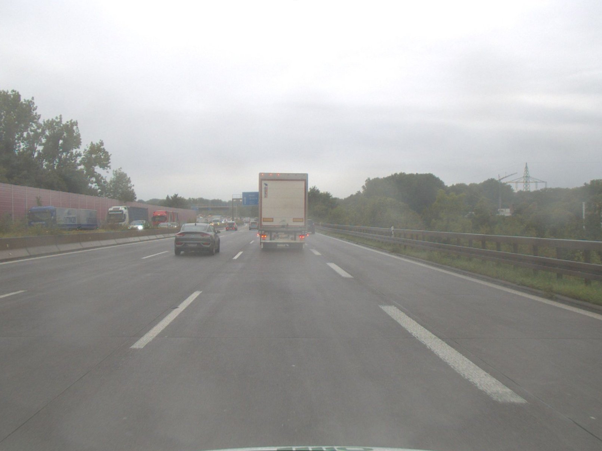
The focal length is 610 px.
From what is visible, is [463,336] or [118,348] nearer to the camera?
[118,348]

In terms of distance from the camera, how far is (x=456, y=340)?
8122mm

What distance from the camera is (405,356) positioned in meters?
7.10

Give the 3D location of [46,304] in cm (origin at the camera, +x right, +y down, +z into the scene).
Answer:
(-473, 141, 1126)

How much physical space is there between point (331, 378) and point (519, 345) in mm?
3071

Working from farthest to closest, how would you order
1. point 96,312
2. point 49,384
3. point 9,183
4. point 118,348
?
point 9,183 > point 96,312 > point 118,348 > point 49,384

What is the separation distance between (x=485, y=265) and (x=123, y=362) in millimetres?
14473

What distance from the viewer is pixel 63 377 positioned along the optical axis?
19.8 feet

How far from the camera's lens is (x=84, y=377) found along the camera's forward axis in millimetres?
6035

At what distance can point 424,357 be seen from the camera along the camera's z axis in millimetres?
7055

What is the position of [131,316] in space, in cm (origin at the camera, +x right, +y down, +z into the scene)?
(-282, 144, 1005)

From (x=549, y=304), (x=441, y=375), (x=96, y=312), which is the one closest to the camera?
(x=441, y=375)

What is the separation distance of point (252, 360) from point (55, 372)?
2.07 metres

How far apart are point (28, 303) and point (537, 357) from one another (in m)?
8.99

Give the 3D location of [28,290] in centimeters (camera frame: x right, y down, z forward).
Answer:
(-612, 140, 1357)

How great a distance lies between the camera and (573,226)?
2973 cm

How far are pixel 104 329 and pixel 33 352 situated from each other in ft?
4.97

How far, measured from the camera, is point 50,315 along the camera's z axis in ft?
33.0

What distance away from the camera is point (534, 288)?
46.5 ft

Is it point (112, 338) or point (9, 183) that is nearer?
point (112, 338)

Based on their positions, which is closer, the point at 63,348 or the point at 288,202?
the point at 63,348

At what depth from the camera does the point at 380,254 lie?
3041 cm

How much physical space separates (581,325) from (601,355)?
223 cm
